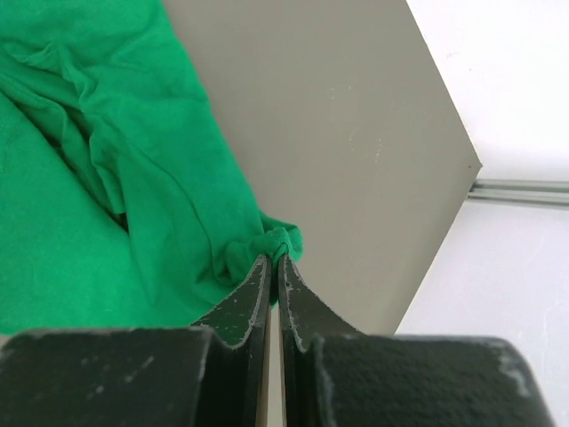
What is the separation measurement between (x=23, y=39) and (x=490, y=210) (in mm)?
638

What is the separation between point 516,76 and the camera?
42.3 centimetres

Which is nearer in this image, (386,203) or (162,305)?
(162,305)

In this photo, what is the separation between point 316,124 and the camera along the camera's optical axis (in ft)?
1.193

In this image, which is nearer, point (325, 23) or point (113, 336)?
point (113, 336)

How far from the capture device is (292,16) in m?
0.332

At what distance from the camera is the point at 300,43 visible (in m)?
0.341

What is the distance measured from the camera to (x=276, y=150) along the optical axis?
0.339 m

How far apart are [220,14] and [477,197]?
51.8 cm

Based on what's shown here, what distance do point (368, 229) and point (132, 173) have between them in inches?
11.23

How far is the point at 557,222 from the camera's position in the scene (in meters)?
0.502

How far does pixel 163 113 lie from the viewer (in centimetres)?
25.1

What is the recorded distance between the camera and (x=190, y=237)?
0.794 ft

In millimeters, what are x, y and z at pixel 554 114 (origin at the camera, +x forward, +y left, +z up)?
(436, -342, 129)

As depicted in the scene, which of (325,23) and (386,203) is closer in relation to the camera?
(325,23)

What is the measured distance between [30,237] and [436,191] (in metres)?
0.482

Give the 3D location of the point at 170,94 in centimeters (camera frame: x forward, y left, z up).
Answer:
(25.9, 8.5, 9.1)
